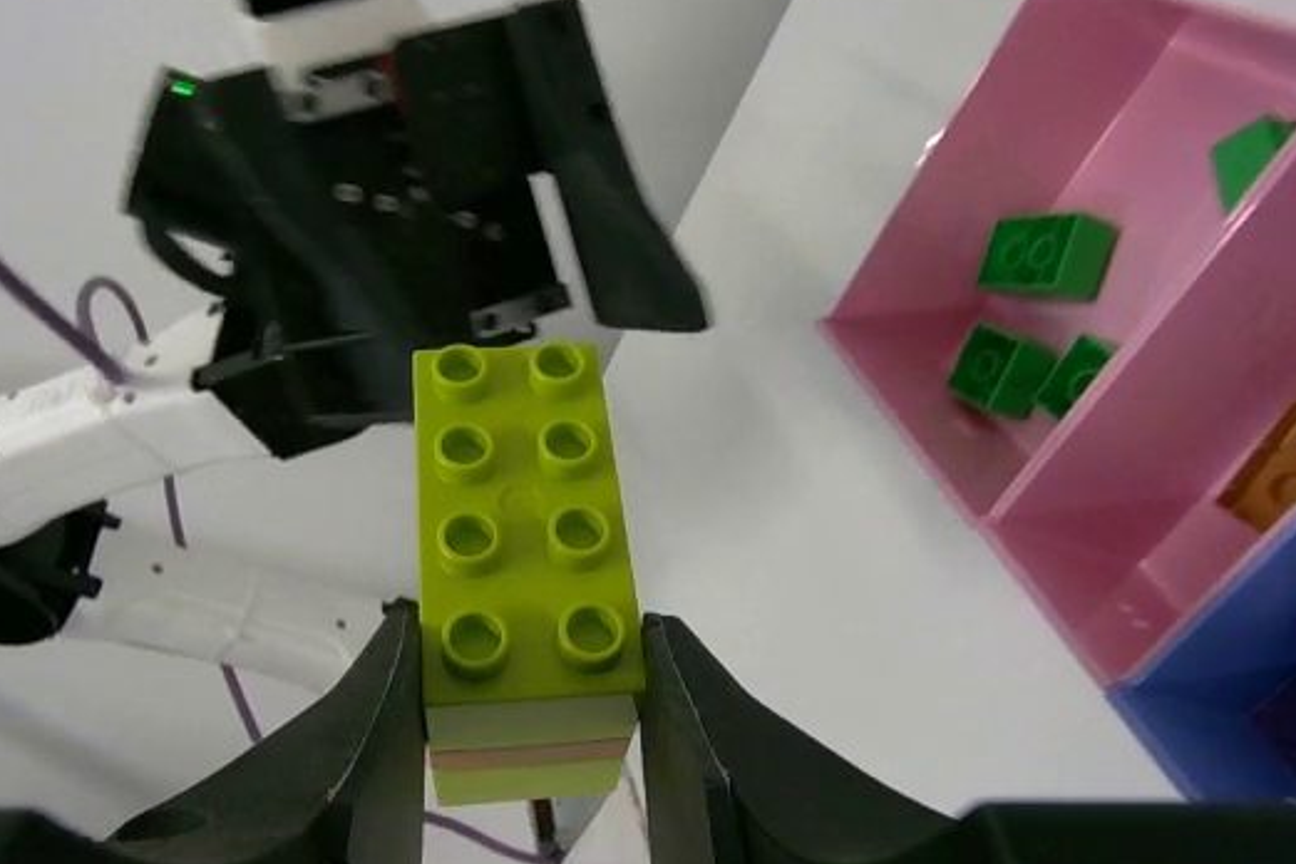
Width-wise, the yellow-green lego located at (527, 579) comes in at 3 centimetres.
Between the narrow pink bin located at (1113, 83) and the yellow-green lego located at (527, 579), the one that lies farther from the camera is the narrow pink bin.
